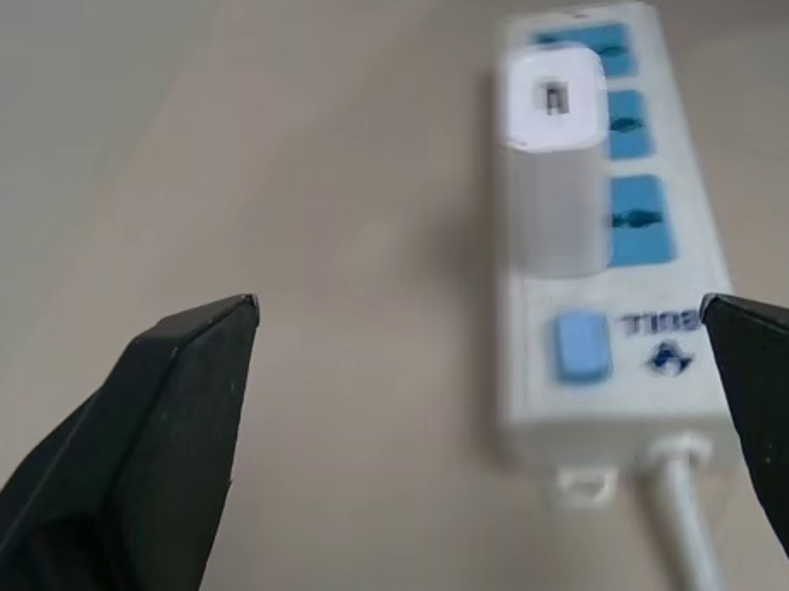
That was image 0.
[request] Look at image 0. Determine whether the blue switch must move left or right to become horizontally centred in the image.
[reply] Left.
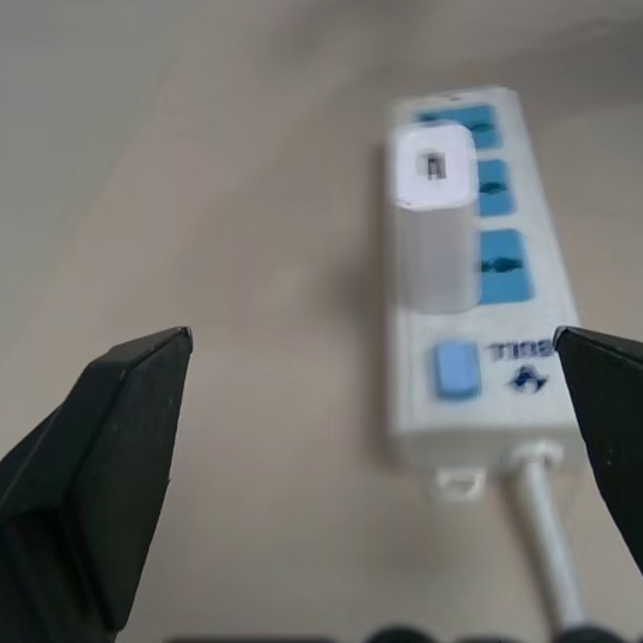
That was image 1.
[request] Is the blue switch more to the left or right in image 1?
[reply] Right.
